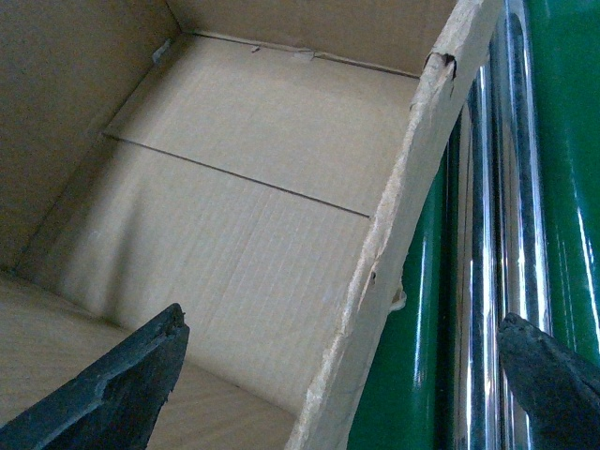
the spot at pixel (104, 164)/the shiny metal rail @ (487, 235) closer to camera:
shiny metal rail @ (487, 235)
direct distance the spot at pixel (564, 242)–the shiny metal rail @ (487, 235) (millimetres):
55
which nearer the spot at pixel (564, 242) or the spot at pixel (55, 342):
spot at pixel (55, 342)
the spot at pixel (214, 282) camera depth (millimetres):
289
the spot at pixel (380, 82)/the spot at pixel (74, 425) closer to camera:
spot at pixel (74, 425)
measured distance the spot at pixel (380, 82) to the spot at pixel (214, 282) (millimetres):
230
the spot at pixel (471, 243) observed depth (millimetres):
298
